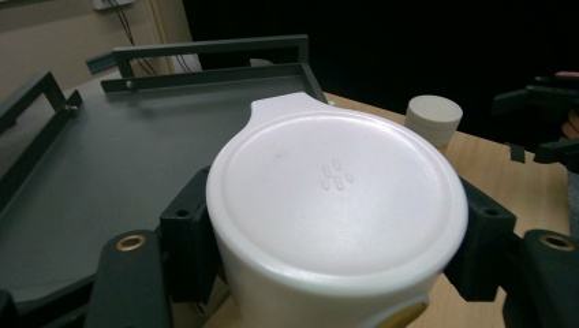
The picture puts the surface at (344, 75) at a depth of 40 inches.
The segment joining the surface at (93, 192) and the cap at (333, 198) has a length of 10 inches.
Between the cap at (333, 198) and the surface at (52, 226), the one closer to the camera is the cap at (333, 198).
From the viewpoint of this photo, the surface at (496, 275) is 3 inches away.
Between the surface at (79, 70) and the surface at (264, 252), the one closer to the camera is the surface at (264, 252).
